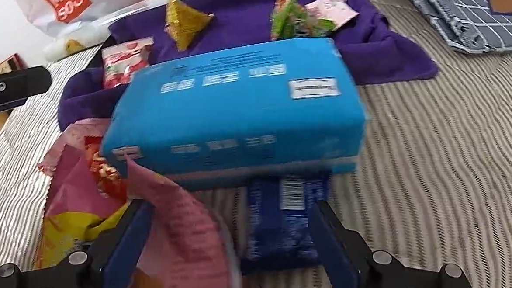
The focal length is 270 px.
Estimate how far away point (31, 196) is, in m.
0.22
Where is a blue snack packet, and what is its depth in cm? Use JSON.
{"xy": [278, 243], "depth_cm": 12.9}
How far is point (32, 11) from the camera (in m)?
0.40
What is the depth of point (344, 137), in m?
0.13
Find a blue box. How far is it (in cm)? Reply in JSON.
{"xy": [218, 119], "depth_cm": 14.2}
